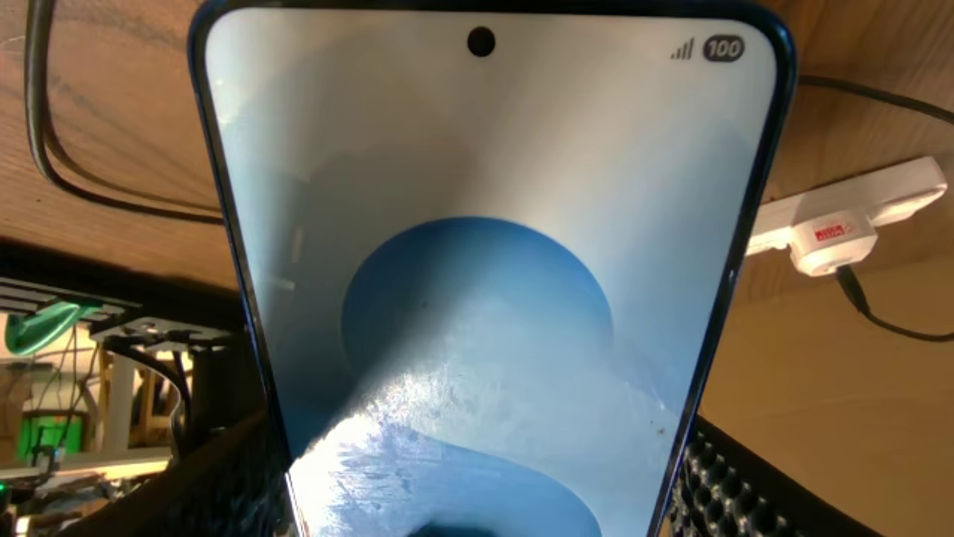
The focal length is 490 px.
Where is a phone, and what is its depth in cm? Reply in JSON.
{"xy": [492, 158], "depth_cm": 6.3}
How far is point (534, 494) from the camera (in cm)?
9.0
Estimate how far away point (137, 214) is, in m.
0.257
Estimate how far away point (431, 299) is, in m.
0.073
